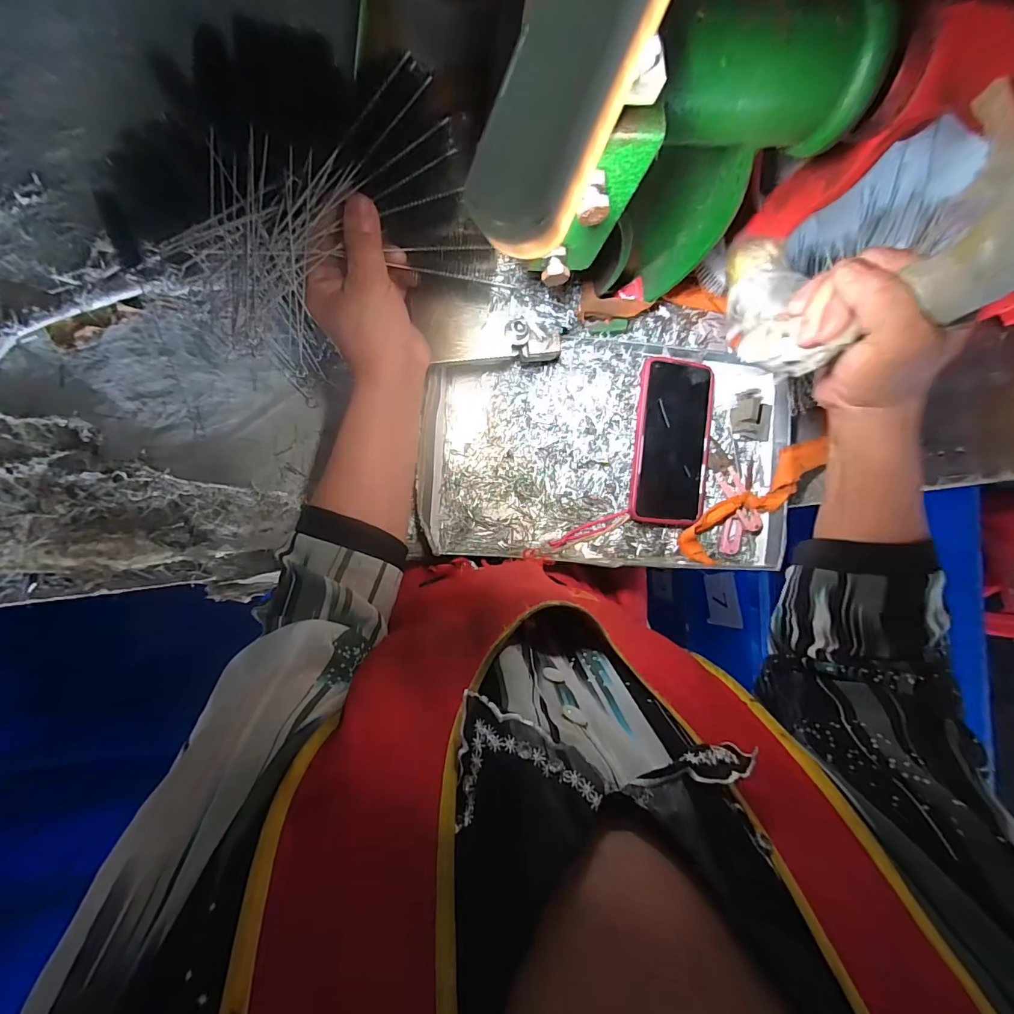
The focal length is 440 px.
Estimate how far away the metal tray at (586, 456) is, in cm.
43.6
